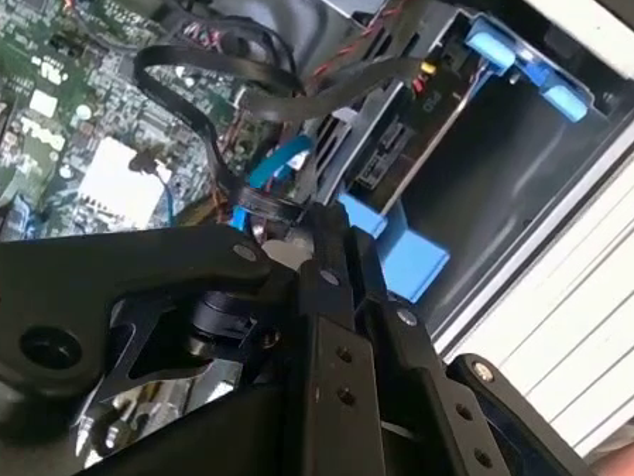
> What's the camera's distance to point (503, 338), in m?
0.423 m
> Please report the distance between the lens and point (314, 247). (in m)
0.136 m
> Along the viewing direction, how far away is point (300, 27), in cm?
32.1 cm
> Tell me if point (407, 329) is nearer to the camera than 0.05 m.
no
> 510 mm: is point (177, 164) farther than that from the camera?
no
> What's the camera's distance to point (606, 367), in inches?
17.1 in
